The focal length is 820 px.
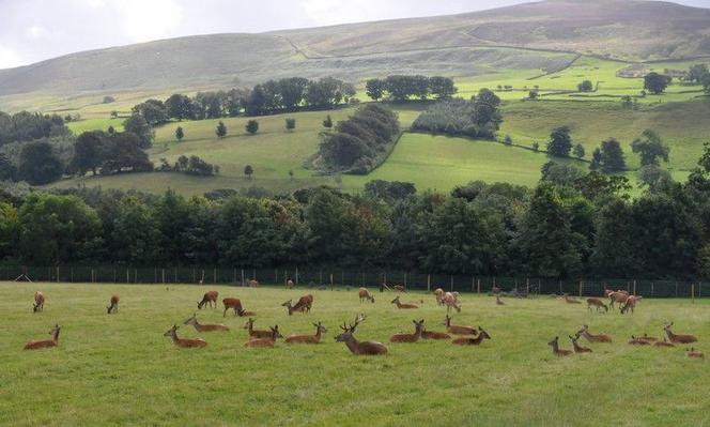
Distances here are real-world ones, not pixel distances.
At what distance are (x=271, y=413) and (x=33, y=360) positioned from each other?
8.61 meters

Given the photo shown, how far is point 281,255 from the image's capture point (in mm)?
78000

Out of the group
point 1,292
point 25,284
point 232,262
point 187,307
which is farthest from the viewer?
point 232,262

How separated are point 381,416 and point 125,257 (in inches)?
2592

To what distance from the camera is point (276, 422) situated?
664 inches

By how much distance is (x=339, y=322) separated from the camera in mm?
32344

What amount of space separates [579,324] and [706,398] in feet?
48.7

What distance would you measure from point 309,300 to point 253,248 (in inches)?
1639

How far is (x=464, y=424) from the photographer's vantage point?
16938 mm

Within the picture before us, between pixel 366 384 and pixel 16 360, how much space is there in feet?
32.5

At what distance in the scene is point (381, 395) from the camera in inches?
758

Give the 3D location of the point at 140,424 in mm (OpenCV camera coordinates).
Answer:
(-4333, 4257, 16656)

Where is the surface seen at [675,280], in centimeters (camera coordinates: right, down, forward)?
(2742, 577, 7056)

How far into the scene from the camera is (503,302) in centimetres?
4941

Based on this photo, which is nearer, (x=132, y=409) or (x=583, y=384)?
(x=132, y=409)

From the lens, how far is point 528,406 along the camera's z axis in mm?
18406

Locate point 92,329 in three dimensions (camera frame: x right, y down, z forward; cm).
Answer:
(-940, 413, 2950)

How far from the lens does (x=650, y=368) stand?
76.5 feet

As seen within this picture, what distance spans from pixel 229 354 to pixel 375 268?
55766mm

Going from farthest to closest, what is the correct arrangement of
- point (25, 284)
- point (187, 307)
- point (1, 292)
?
point (25, 284) → point (1, 292) → point (187, 307)

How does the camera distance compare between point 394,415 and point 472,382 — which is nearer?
point 394,415

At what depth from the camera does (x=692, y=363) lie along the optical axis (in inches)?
963

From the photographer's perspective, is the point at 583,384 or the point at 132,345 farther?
the point at 132,345
